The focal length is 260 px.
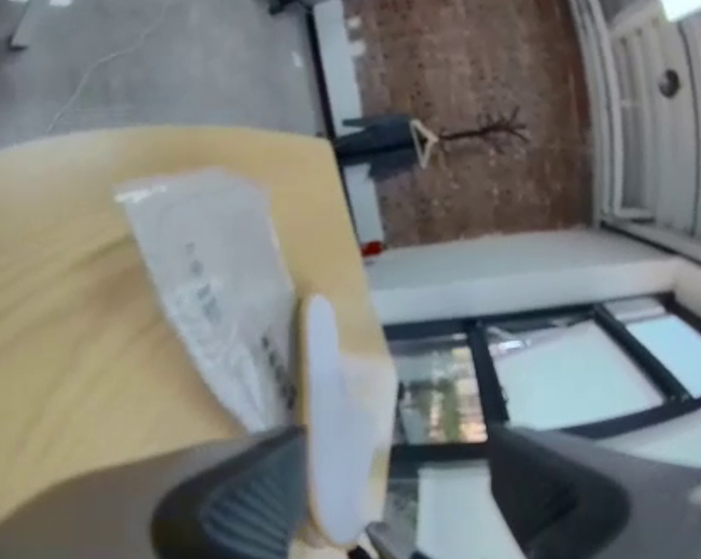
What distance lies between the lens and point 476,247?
204.8cm

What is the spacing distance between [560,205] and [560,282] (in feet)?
4.38

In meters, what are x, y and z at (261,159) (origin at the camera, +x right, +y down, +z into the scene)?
(-0.098, -0.130, 0.268)

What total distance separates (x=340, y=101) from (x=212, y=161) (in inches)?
104.22

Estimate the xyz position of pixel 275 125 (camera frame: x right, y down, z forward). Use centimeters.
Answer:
(-52.8, -103.4, 162.3)

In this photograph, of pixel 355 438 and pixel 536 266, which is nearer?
pixel 355 438

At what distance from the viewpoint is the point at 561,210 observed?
2.01 metres

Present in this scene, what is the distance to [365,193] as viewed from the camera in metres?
2.51

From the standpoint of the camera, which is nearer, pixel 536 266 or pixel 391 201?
pixel 536 266

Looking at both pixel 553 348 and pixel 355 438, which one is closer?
pixel 355 438

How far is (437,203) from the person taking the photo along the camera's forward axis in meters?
2.38

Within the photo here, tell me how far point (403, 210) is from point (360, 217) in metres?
0.44

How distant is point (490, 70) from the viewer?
70.87 inches

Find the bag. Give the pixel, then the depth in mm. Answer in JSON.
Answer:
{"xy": [220, 292], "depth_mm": 182}

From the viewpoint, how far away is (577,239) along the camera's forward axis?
170.1 centimetres

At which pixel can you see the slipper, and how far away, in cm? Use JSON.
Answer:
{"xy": [330, 413], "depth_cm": 24.2}

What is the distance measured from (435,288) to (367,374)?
113.6 centimetres

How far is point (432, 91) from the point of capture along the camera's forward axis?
80.02 inches

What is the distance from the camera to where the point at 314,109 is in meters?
2.21
